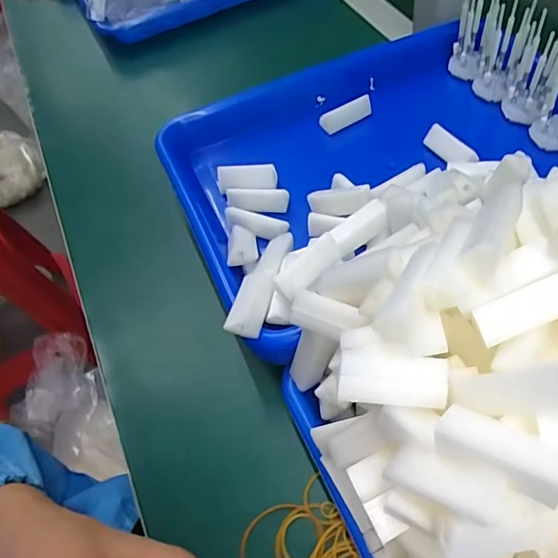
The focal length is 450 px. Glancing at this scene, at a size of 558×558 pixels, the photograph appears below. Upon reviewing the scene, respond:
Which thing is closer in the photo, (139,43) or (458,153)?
(458,153)

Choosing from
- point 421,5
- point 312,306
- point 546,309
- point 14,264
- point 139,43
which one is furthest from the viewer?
point 14,264

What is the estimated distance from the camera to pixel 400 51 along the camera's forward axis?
441mm

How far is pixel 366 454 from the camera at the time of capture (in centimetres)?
19.7

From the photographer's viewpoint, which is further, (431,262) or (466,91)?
(466,91)

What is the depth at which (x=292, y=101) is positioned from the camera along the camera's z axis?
427mm

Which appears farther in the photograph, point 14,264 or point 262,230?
point 14,264

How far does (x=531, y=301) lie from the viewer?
0.171 m

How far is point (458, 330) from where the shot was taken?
0.221 meters

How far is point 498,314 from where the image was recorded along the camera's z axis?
0.175 m

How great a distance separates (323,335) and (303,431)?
0.073 meters

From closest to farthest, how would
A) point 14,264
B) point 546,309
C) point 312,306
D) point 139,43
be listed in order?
point 546,309
point 312,306
point 139,43
point 14,264

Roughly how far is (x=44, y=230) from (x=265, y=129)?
1.248 meters

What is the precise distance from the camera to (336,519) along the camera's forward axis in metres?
0.246

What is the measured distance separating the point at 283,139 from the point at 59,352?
0.930 metres

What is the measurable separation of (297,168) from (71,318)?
2.924 ft

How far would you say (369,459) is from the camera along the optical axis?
0.638ft

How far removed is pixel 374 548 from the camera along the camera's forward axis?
8.05 inches

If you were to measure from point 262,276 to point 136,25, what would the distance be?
0.469m

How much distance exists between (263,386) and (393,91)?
12.33 inches

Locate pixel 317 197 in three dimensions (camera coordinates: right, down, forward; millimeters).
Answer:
(31, -58, 341)

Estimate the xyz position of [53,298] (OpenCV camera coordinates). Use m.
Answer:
(-0.514, 0.056, 1.128)

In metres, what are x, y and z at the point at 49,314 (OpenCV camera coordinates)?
(-0.513, 0.091, 1.103)
